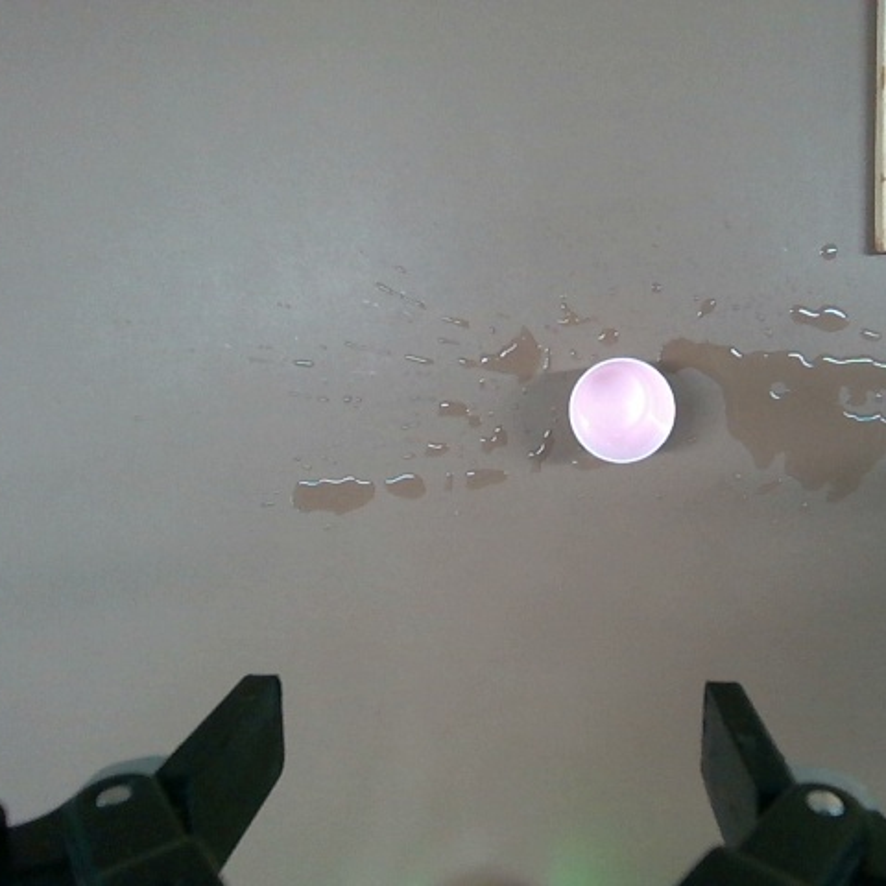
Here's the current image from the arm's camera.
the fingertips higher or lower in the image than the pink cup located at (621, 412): Lower
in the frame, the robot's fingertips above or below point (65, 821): Above
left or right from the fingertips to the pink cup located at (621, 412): Right
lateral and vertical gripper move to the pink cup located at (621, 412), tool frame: Right 7.5 cm, up 5.7 cm
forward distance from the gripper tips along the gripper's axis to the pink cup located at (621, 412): 41.6 cm
